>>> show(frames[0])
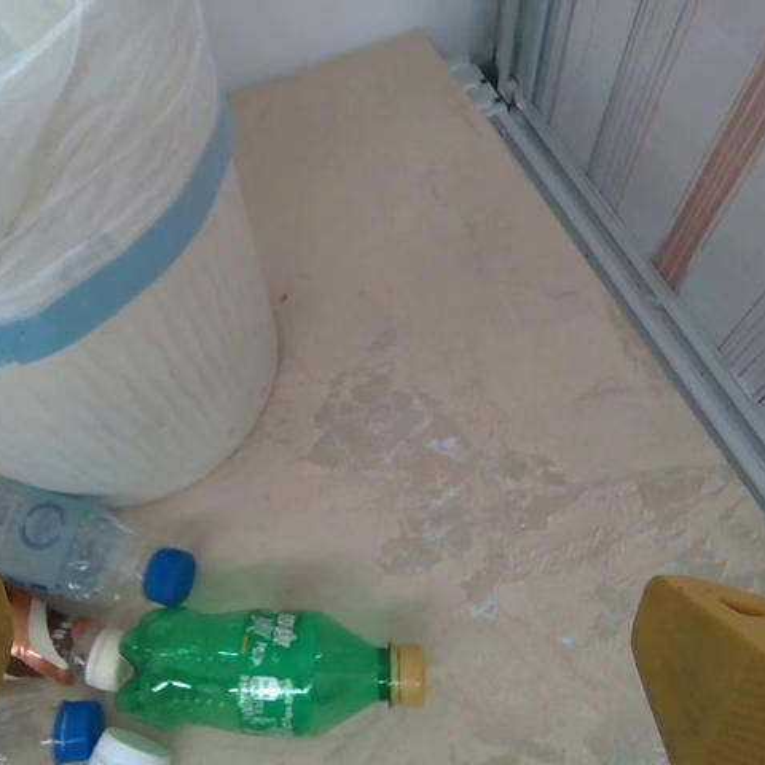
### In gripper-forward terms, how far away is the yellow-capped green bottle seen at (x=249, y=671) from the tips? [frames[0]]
about 14.2 cm

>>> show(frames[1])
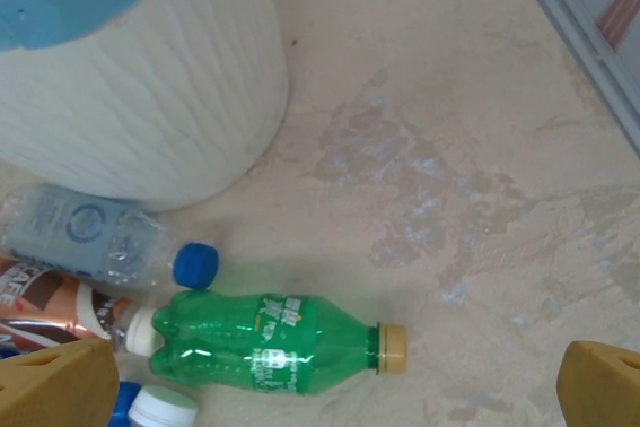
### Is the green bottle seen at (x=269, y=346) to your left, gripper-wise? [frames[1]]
yes

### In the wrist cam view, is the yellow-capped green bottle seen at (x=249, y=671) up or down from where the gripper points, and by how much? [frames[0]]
down by 19.7 cm

